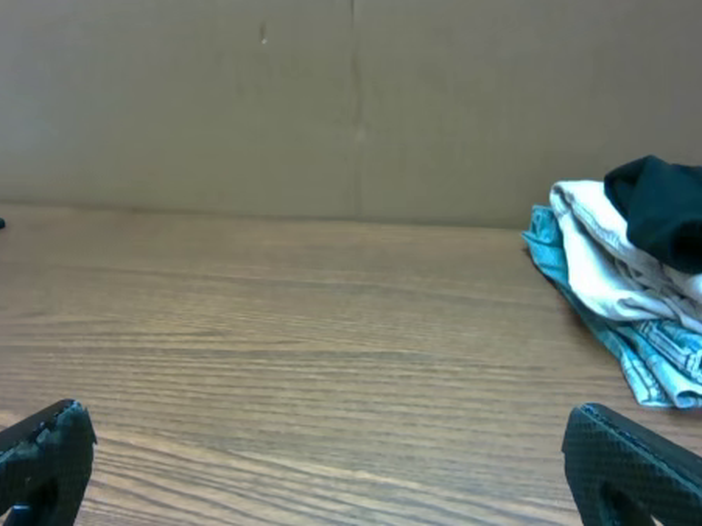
[request] What lateral offset do the fingertips have to make up to be aligned with the black garment at [696, 237]?
[reply] 23 cm to the right
[request] I need the approach-axis distance from the fingertips to the black garment at [696, 237].
[reply] 21 cm
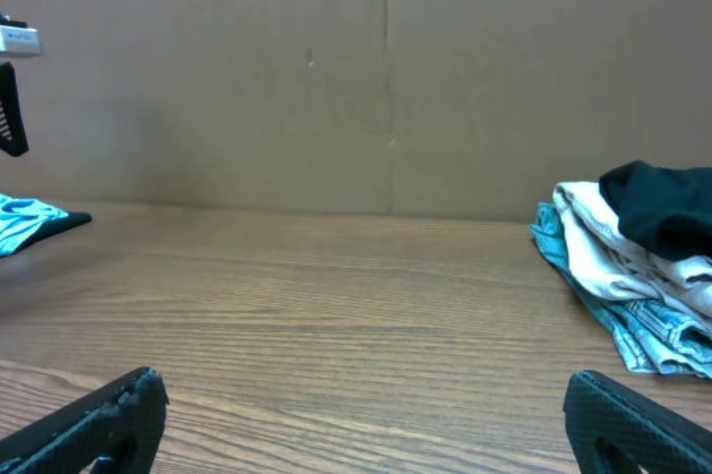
[request] What lateral offset do the fingertips have to make up to be aligned with the black garment at [708, 215]?
[reply] 25 cm to the right
[request] I need the approach-axis distance from the fingertips to the black garment at [708, 215].
[reply] 21 cm
